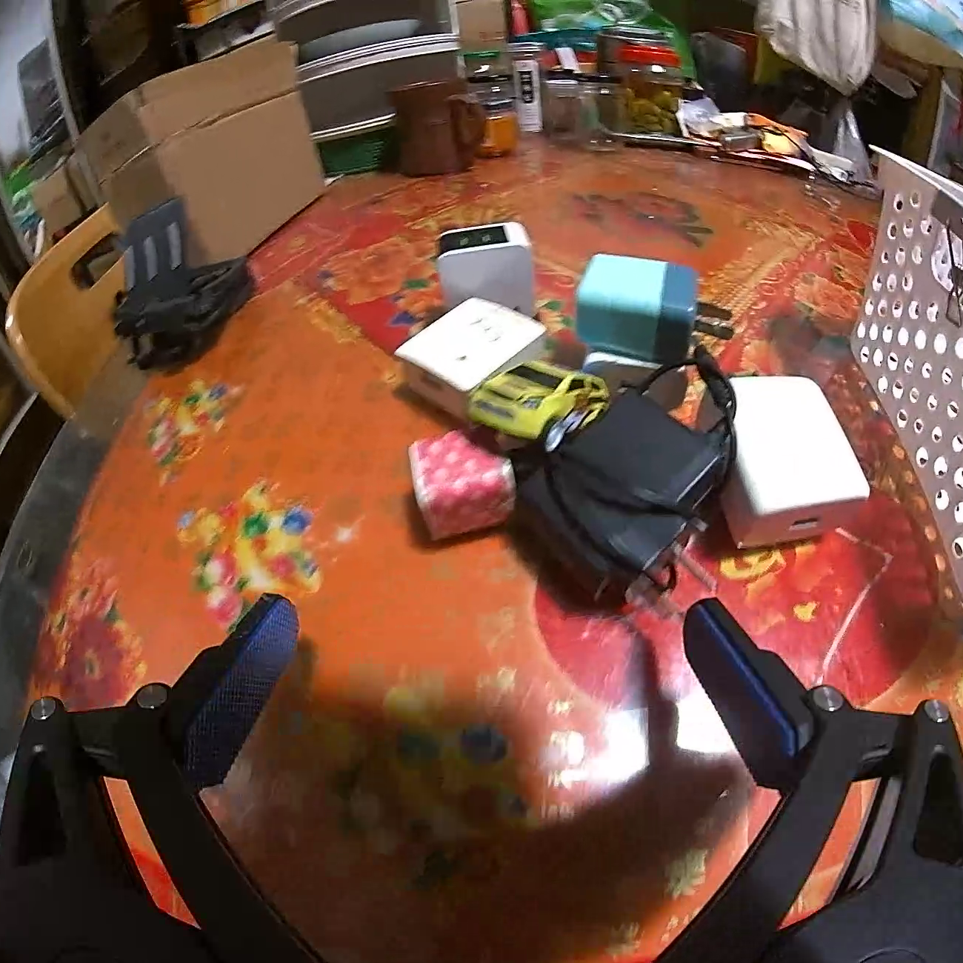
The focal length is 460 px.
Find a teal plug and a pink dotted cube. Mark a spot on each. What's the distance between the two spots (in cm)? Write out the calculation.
Teal plug: pixel (635, 310), depth ≈ 16.7 cm
Pink dotted cube: pixel (460, 481), depth ≈ 15.4 cm
Difference in the image plane ≈ 9.5 cm
Depth difference = 16.7 - 15.4 = 1.3 cm
Total distance = √(difference in the image plane² + depth difference²) = √(9.5² + 1.3²) = 9.6 cm
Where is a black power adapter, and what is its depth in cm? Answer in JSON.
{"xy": [621, 496], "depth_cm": 13.7}
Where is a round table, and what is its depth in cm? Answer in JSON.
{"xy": [281, 459], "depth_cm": 21.5}
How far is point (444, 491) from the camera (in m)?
0.153
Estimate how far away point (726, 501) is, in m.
0.155
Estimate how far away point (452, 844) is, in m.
0.109
